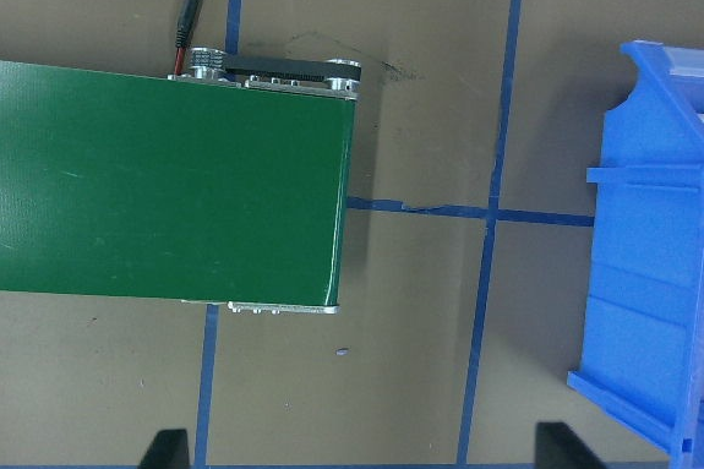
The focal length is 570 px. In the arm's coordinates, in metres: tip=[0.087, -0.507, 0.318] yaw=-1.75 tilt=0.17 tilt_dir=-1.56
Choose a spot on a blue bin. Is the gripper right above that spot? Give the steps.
Blue bin: pixel (643, 353)
Going straight down, the gripper lands at: (276, 290)
Offset right in the image ≈ 0.293 m
Offset up in the image ≈ -0.063 m
Image right, in the arm's axes = (cos(yaw), sin(yaw)) = (cos(-1.75), sin(-1.75)) = (-0.178, -0.984)
Image up, in the arm's axes = (-sin(yaw), cos(yaw)) = (0.984, -0.178)
Move = offset right · image right + offset up · image up = 0.293 · (-0.178, -0.984) + (-0.063) · (0.984, -0.178) = (-0.114, -0.277) m
New position = tip + move = (0.087, -0.507) + (-0.114, -0.277) = (-0.027, -0.784) m
Distance to move = √((-0.114)² + (-0.277)²) = 0.300 m
Lined up (within 0.02 m)? 0.300 ≥ 0.02, so no
